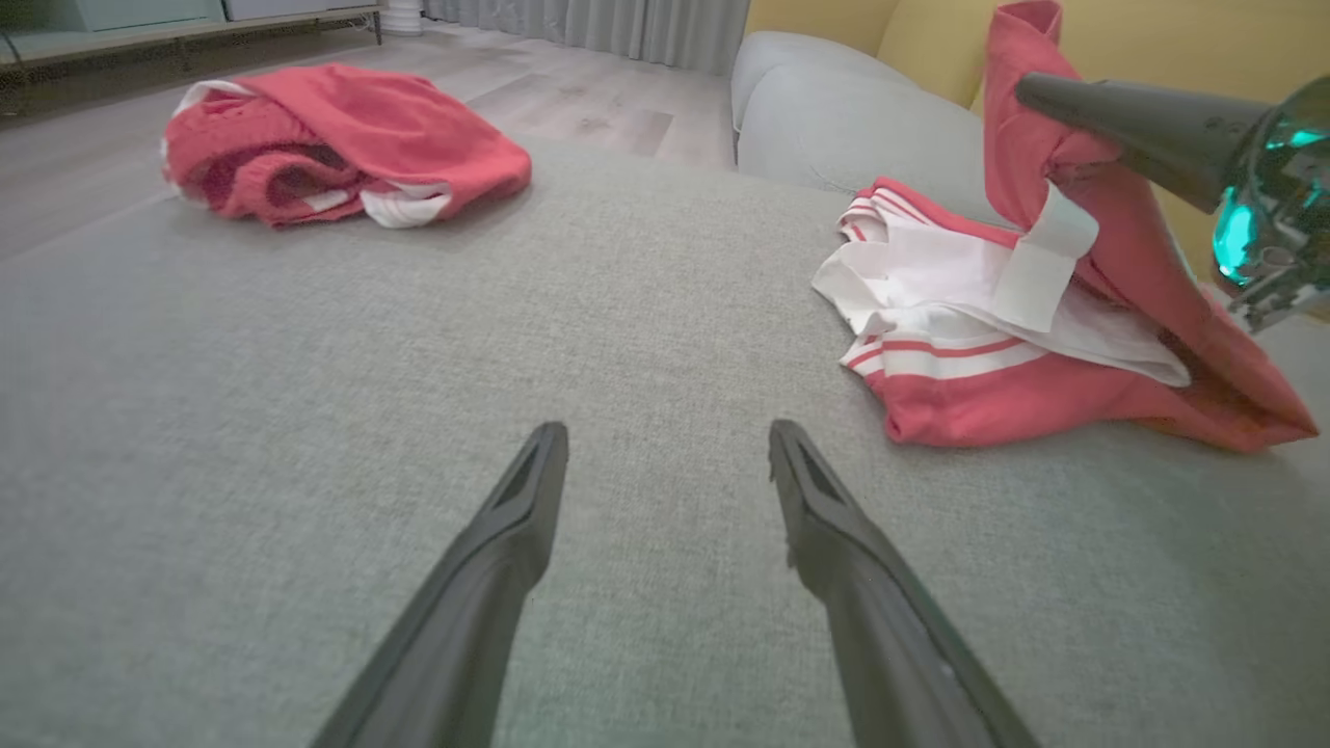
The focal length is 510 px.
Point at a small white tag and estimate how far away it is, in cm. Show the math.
Position in the image: (1044, 265)
Edges: (1015, 245), (1071, 274)
Apparent size = sqrt((1071 - 1015)**2 + (274 - 245)**2) = 63 px
Actual size ~ 2.3 cm
Depth = focal length * actual size / apparent size = 510 * 2.3 / 63 = 18.6 cm
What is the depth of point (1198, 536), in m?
0.182
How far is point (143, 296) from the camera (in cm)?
19.6
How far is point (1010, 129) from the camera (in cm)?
19.9
